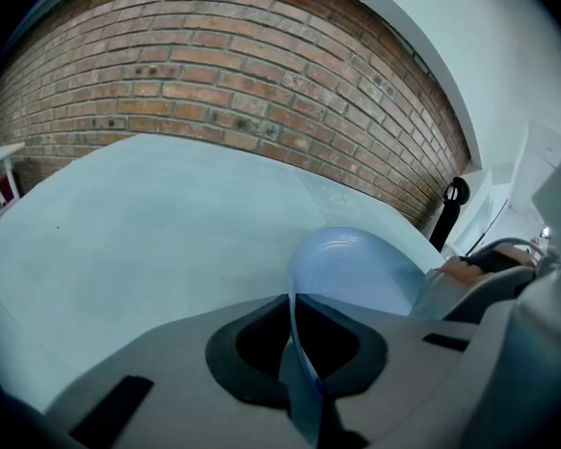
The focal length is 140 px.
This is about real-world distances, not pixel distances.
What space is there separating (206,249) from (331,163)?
532mm

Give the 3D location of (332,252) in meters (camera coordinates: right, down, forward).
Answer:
(0.065, 0.035, 0.174)

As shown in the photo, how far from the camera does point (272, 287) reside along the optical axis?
0.431 feet

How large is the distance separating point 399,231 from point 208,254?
0.53 metres

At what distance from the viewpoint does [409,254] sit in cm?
28.9

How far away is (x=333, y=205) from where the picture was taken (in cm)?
34.2

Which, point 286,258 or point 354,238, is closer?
point 286,258

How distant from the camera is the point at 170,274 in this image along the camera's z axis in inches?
4.13

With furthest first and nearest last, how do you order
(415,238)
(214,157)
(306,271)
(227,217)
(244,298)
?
(415,238), (214,157), (227,217), (306,271), (244,298)

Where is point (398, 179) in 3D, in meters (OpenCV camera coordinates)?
(0.604, -0.235, 0.596)

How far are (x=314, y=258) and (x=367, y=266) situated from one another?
9.2cm

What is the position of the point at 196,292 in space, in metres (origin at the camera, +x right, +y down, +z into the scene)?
(-0.069, 0.054, 0.104)

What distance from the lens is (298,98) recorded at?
0.36 m

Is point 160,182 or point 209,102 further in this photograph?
point 209,102

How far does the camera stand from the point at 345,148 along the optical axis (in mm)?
483

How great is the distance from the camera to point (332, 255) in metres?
0.17

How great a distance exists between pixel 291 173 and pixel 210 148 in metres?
0.25

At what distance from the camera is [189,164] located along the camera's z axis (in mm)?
262

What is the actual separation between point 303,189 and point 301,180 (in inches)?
2.72

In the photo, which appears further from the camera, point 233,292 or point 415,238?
point 415,238

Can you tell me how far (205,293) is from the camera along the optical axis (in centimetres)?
10.6

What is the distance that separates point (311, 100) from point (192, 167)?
0.41m

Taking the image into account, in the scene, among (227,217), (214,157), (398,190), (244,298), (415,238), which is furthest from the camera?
(398,190)
